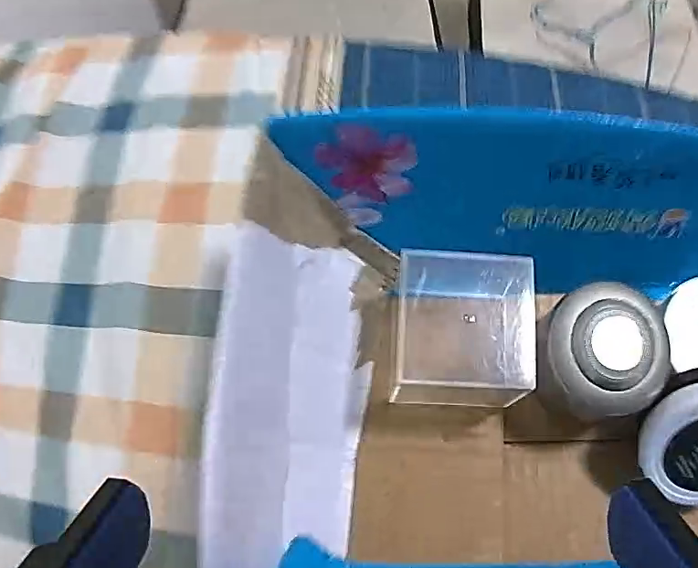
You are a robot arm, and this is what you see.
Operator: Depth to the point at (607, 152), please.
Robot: Looks like 23.0 cm.
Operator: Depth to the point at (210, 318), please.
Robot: Looks like 32.9 cm.
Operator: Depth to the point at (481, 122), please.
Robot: Looks like 22.8 cm.
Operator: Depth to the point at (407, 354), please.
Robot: Looks like 28.7 cm.
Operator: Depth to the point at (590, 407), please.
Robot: Looks like 25.0 cm.
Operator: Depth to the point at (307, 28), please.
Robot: Looks like 80.5 cm.
